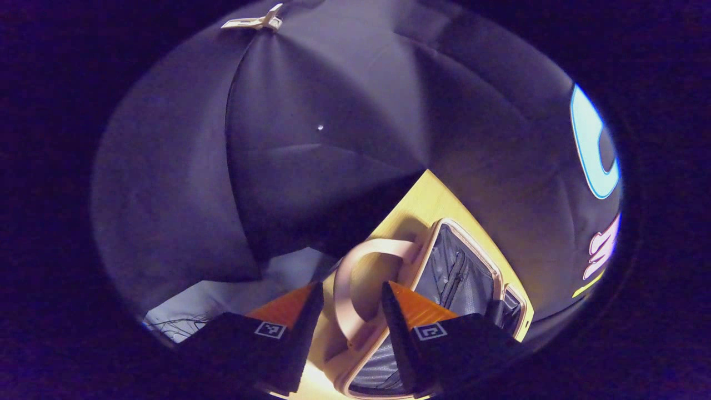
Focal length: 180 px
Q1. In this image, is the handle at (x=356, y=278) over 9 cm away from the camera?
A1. Yes.

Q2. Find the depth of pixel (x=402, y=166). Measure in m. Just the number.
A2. 0.439

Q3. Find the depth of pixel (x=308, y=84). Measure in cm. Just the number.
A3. 22.5

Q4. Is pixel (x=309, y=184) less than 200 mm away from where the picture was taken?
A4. No.

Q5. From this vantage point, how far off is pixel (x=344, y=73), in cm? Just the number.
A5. 21.9

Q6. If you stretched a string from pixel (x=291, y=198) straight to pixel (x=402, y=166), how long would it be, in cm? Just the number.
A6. 30.7

